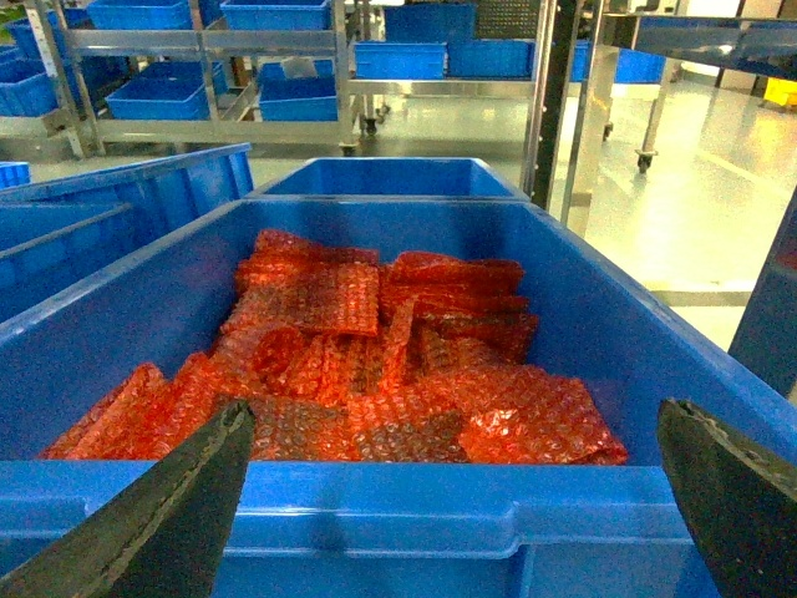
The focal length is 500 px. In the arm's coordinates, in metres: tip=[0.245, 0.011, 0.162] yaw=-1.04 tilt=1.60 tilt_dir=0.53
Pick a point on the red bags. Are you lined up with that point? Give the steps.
Red bags: at (363, 375)
Spot straight below the gripper: below the picture
Offset right in the picture ≈ -0.046 m
Offset up in the picture ≈ 0.237 m
Picture right, in the arm's axes = (cos(yaw), sin(yaw)) = (cos(-1.04), sin(-1.04)) = (0.506, -0.862)
Picture up, in the arm's axes = (-sin(yaw), cos(yaw)) = (0.862, 0.506)
Move = offset right * picture right + offset up * picture up = -0.046 * (0.506, -0.862) + 0.237 * (0.862, 0.506) = (0.181, 0.160) m
Target = tip + move = (0.245, 0.011) + (0.181, 0.160) = (0.426, 0.171) m
Length of the move = sqrt(0.181^2 + 0.160^2) = 0.242 m
Lined up (within 0.02 m)? 0.242 >= 0.02, so no
